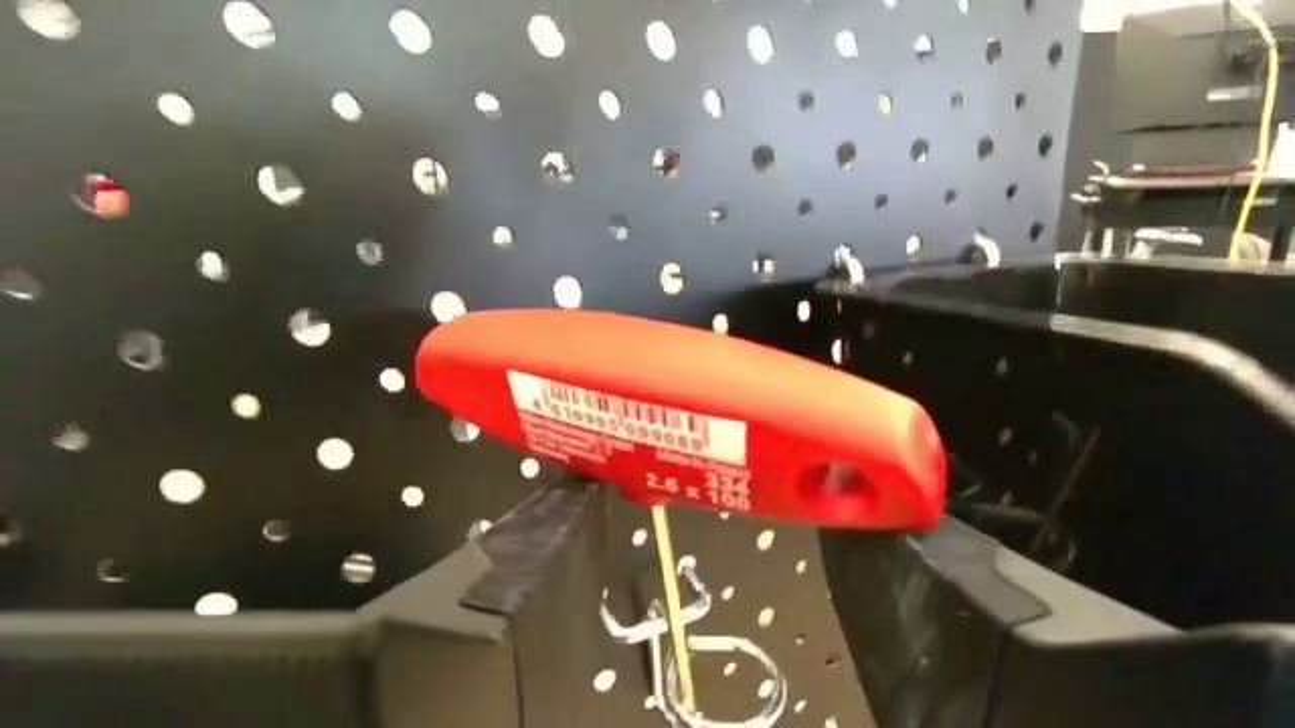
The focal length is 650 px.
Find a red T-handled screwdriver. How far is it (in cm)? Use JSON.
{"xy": [676, 411], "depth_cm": 7.9}
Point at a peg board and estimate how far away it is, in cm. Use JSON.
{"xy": [771, 148], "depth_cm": 18.5}
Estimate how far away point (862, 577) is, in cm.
8.6
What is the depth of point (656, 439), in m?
0.083
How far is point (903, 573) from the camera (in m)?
0.075
